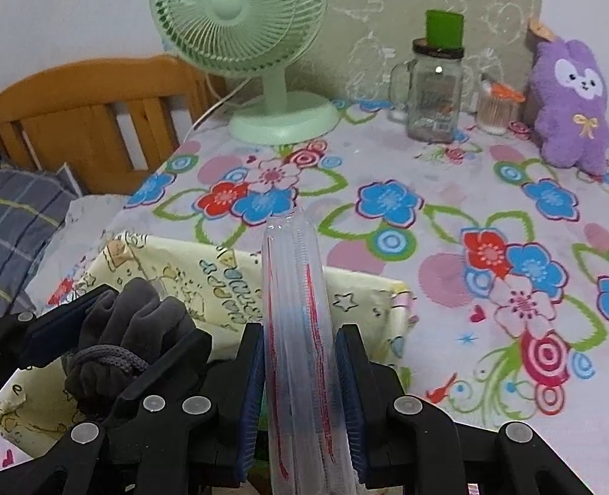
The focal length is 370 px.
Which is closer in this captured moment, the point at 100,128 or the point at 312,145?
the point at 312,145

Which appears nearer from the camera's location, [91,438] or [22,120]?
[91,438]

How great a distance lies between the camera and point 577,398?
8.31 inches

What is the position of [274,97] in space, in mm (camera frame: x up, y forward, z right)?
(224, 516, -44)

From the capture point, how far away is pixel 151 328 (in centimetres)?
12.8

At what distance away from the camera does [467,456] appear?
65mm

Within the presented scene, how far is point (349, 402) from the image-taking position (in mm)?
88

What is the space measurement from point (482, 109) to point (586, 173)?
0.195 meters

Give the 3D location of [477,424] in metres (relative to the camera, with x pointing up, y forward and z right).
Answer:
(-0.124, 0.215, 0.121)

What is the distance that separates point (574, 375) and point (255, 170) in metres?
0.419

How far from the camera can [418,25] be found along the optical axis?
0.491m

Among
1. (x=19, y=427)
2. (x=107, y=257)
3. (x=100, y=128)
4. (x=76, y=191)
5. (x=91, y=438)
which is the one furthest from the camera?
(x=76, y=191)

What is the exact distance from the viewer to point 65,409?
0.180 meters

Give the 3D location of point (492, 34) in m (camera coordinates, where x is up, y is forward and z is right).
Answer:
(0.343, 0.462, 0.305)

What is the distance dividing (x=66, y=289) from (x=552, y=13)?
77.8cm

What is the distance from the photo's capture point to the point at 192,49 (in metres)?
0.394

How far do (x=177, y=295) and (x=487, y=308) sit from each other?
0.251 meters

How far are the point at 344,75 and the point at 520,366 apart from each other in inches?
20.93

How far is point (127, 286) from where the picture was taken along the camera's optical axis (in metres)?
0.142

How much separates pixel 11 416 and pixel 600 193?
2.149 ft

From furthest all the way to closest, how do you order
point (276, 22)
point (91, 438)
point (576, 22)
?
point (576, 22)
point (276, 22)
point (91, 438)

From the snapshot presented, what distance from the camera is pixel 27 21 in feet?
1.901
